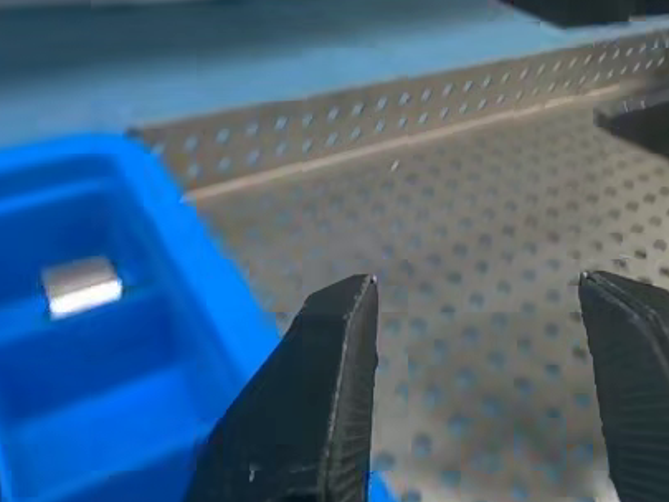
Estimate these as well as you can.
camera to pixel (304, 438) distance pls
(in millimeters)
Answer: 68
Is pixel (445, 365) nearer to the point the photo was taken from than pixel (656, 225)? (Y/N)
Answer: Y
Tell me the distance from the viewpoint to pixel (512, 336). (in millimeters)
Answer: 254
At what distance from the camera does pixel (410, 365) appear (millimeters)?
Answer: 242
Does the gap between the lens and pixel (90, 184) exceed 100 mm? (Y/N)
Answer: Y
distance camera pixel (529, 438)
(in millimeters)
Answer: 216
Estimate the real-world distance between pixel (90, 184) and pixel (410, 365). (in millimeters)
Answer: 132
